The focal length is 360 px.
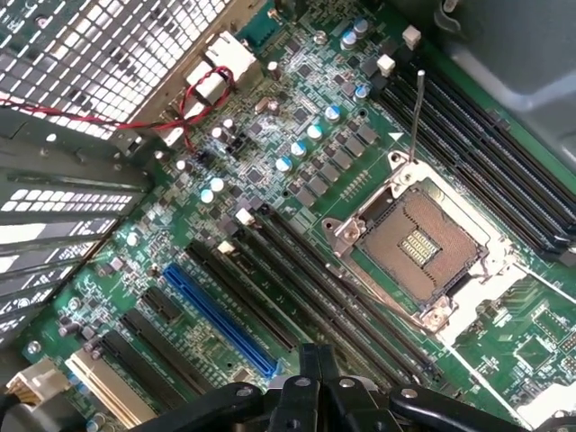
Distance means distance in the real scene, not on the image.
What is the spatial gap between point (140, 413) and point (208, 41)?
22.4 centimetres

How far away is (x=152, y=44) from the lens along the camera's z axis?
15.9 cm

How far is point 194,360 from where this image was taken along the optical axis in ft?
0.743

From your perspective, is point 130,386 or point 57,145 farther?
point 130,386

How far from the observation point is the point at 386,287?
8.44 inches

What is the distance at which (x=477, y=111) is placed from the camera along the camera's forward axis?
0.669 ft

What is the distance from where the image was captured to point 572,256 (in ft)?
0.620

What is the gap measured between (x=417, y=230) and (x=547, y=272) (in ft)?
0.261

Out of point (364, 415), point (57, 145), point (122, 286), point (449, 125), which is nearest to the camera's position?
point (364, 415)

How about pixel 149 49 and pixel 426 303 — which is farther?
pixel 426 303

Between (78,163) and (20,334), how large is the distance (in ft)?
0.479

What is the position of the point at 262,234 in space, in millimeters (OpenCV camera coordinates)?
(-15, 9, 214)

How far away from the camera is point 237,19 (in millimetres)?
194

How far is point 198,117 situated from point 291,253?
0.099 metres

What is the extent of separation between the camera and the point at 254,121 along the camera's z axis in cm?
21.9

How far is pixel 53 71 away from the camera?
13.0 cm

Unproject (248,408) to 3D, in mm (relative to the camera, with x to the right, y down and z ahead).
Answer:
(-10, 48, 89)

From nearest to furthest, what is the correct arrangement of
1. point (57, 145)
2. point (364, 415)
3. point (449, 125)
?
point (364, 415) → point (57, 145) → point (449, 125)

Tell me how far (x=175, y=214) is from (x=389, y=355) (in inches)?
6.19

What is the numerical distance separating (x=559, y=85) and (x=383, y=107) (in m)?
0.084

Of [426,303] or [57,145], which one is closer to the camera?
[57,145]

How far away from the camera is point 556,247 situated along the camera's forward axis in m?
0.200

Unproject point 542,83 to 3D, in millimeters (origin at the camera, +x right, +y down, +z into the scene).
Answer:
(126, -68, 173)
